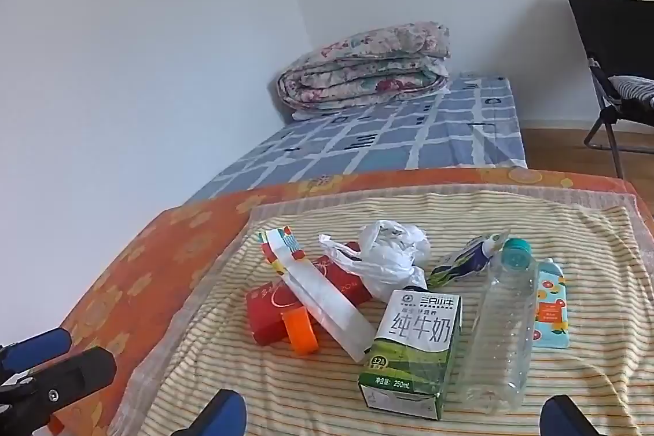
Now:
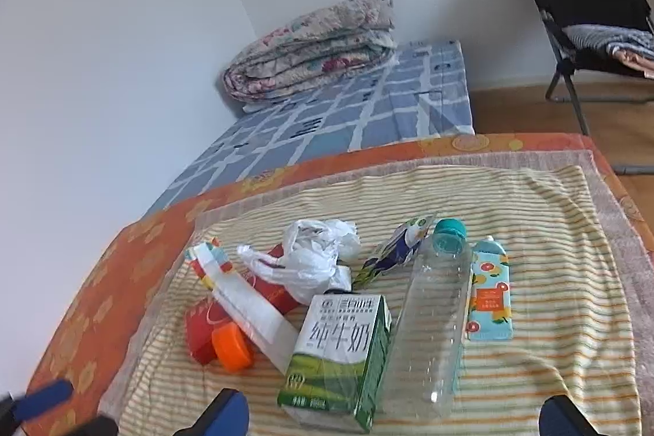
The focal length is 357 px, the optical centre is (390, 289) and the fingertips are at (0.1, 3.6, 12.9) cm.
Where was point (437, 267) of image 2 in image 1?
[506, 280]
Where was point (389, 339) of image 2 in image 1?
[461, 337]
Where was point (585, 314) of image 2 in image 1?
[629, 332]
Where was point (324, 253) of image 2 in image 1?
[404, 253]
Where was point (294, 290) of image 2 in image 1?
[371, 283]
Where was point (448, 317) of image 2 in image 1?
[518, 323]
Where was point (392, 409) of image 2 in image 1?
[467, 398]
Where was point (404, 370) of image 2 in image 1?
[480, 364]
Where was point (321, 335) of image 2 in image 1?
[403, 325]
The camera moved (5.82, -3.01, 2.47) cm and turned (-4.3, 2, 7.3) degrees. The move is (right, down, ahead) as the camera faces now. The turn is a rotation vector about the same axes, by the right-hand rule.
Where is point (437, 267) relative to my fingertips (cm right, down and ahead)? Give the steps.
Match in image 1: (506, 280)
Lens distortion: too large to triangulate
Estimated depth ≈ 31.1 cm
Right of the camera = (x - centre x) × depth / focal length = (437 - 390) × 31.1 / 357 = 4.1 cm
Down from the camera = (y - centre y) × depth / focal length = (267 - 289) × 31.1 / 357 = -1.9 cm
Offset = (right, down, depth) - fingertips = (4.1, -1.9, 31.1) - (0.1, 3.6, 12.9) = (4.0, -5.5, 18.2) cm
Would the fingertips close on that exact spot? no
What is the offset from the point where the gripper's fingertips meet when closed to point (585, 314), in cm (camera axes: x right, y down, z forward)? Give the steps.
Match in image 1: (629, 332)
Lens distortion: large, but it mostly cancels out here
With the camera's turn undone = (629, 332) rotated by (4.3, -2, -7.3) degrees = (612, 275)
Shift in y = 275 - 314 = -39 px
Pixels from centre = 275 - 289 = -14 px
Depth = (focal length × move down - pixels from centre × move ahead) / shift = (357 × (-3.01) - (-14) × 2.47) / (-39) = (-1074.57 - (-34.58)) / (-39) = -1039.99 / (-39) = 26.7 cm
Right of the camera ≈ 16.3 cm
Down from the camera ≈ 2.1 cm
Offset = (right, down, depth) - fingertips = (16.3, 2.1, 26.7) - (0.1, 3.6, 12.9) = (16.2, -1.5, 13.8) cm
Would the fingertips close on that exact spot? no
